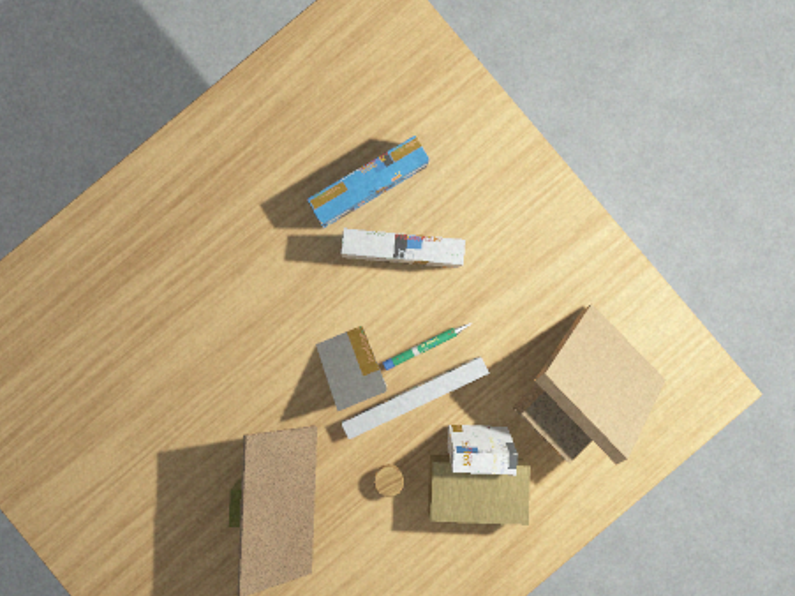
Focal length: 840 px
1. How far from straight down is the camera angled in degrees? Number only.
2
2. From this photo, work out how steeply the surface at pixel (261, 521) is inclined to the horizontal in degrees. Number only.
53
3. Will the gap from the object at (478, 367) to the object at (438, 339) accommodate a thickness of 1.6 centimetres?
yes
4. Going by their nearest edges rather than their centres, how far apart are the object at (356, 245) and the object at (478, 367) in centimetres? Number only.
10.8
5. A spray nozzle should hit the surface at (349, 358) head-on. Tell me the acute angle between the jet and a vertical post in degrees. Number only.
42
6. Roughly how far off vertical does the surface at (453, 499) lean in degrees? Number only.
90
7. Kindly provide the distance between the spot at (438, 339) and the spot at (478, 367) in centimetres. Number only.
5.7
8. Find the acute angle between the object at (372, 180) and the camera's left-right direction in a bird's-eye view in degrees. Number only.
31
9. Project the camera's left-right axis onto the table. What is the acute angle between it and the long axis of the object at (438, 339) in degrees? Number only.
26
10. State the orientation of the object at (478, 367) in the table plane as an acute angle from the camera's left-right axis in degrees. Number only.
25
